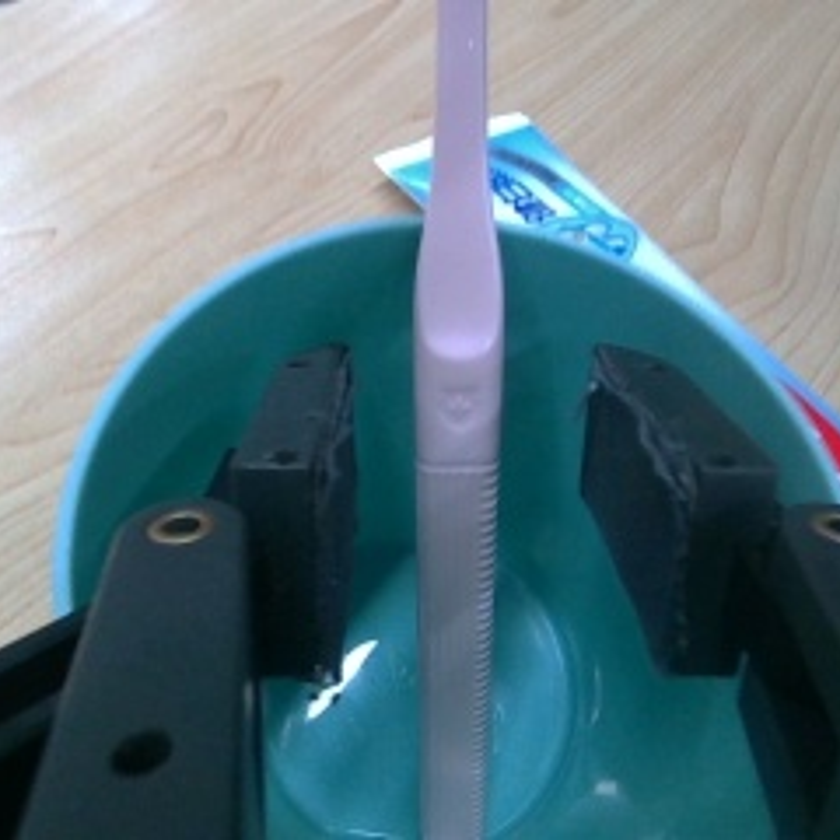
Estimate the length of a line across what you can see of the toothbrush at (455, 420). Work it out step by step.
Real size ~ 1.1 cm
Opposite edges: (418, 420), (498, 420)
Apparent size = 498 - 418 = 80 px
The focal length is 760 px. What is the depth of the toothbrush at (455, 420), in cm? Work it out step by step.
Depth = focal length * real size / apparent size = 760 * 1.1 / 80 = 10.5 cm
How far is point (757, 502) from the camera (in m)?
0.074
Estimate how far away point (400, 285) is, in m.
0.112
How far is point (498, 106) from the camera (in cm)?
27.6
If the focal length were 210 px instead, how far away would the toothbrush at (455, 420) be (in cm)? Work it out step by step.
Depth = focal length * real size / apparent size = 210 * 1.1 / 80 = 2.9 cm
